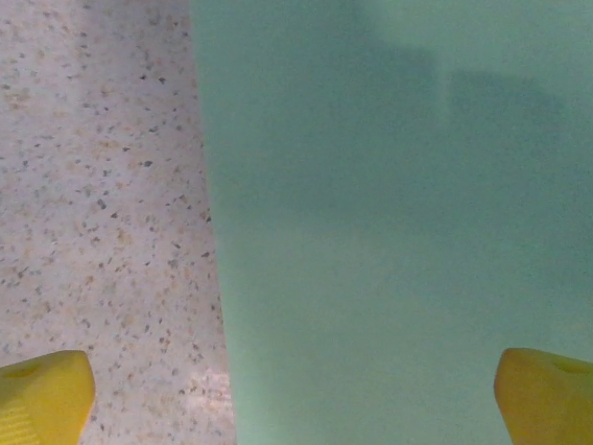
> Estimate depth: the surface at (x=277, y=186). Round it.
14 centimeters
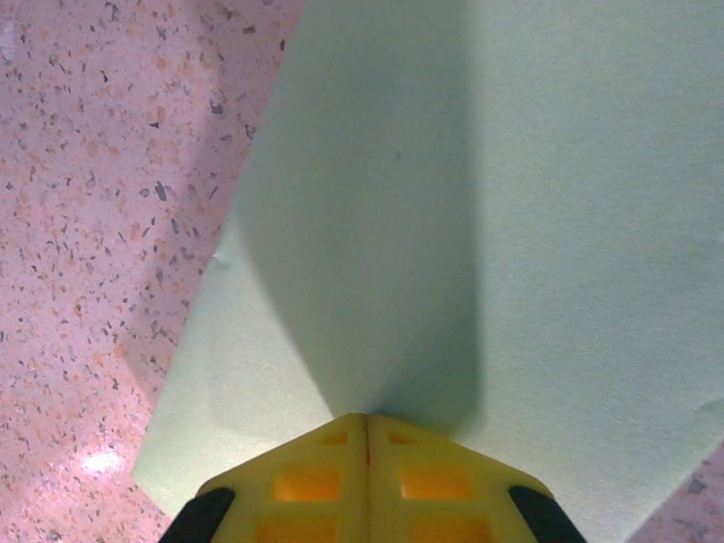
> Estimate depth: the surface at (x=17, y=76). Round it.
13 centimeters
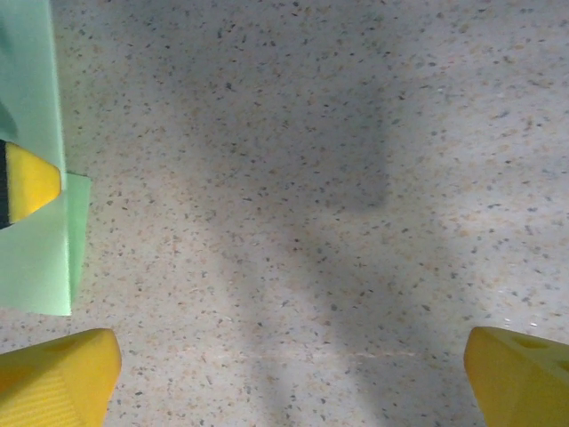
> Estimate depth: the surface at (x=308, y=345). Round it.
21 centimeters
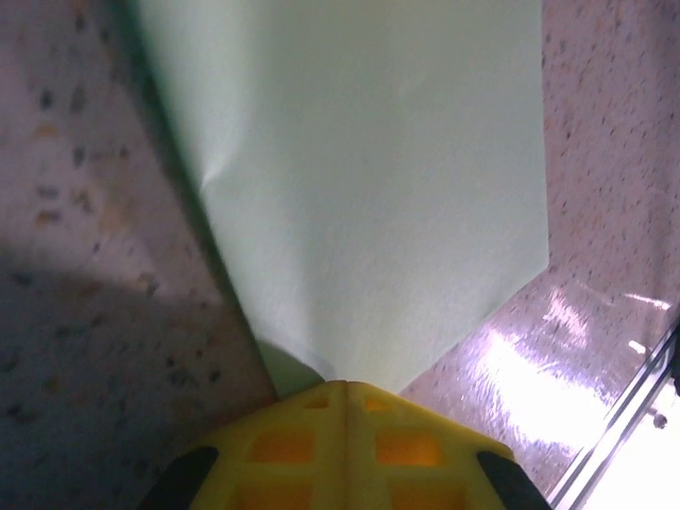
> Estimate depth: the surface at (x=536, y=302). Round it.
14 centimeters
